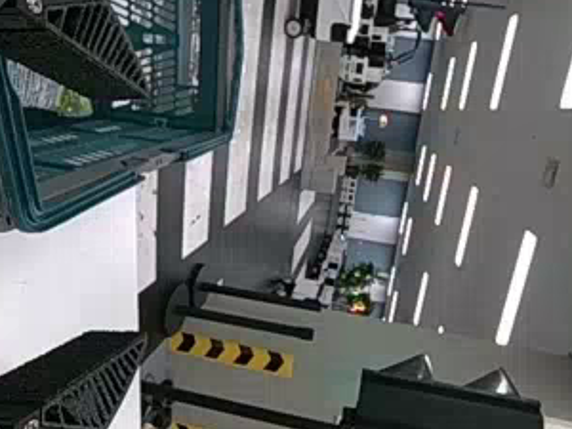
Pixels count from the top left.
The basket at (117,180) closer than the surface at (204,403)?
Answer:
Yes
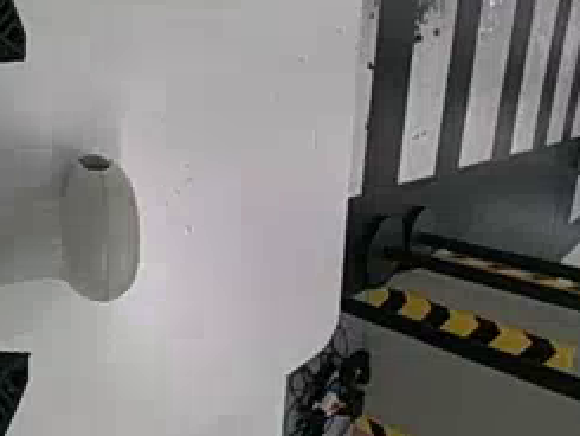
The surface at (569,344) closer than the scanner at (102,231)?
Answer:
No
